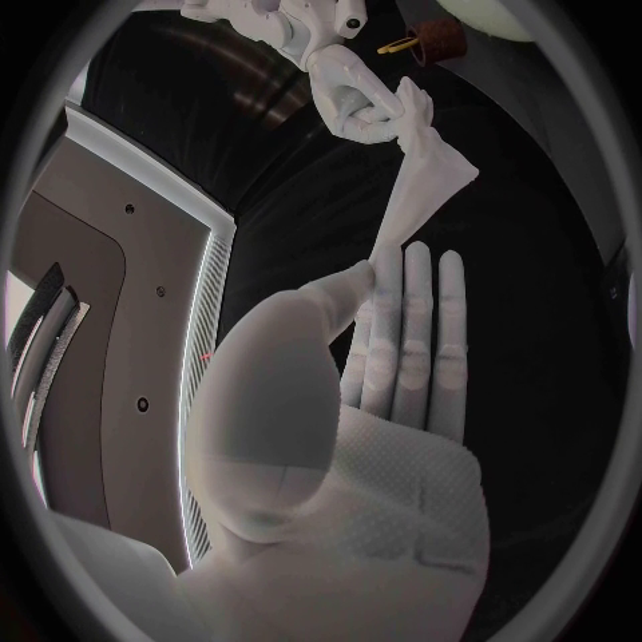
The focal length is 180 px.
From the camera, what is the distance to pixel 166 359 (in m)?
0.89

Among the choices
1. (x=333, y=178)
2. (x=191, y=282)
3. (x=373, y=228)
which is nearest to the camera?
(x=373, y=228)

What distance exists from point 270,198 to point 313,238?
610 millimetres

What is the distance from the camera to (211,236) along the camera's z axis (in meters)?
1.23

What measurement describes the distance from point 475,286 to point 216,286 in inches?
59.75

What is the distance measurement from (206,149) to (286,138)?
57.9cm

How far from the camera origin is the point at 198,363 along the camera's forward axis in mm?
1066

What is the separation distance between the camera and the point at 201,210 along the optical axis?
1.15 meters

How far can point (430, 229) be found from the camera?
51.7 cm

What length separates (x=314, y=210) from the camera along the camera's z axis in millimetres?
849

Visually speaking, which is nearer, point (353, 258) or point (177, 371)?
point (353, 258)

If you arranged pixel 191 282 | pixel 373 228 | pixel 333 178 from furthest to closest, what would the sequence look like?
pixel 191 282
pixel 333 178
pixel 373 228

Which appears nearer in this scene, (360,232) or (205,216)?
(360,232)

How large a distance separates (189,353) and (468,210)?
61.88 inches

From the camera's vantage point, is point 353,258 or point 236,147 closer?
point 353,258

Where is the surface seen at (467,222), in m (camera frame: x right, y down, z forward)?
(0.467, -0.258, 0.442)

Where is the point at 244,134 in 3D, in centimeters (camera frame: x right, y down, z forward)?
(-51.7, -98.4, 87.4)

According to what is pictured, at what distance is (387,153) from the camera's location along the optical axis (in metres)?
0.66

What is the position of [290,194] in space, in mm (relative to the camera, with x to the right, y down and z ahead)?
(-200, -633, 1006)

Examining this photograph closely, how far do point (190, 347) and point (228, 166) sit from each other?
42.53 inches

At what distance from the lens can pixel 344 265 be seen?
692 millimetres

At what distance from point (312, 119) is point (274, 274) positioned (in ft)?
2.69

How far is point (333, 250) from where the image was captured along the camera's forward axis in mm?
731
